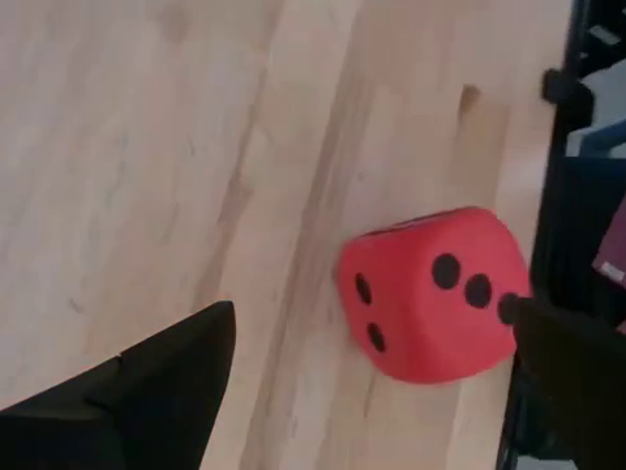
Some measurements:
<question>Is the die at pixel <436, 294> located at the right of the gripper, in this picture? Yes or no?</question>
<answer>Yes.</answer>
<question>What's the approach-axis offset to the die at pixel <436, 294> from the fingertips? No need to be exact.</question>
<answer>~3 in.</answer>
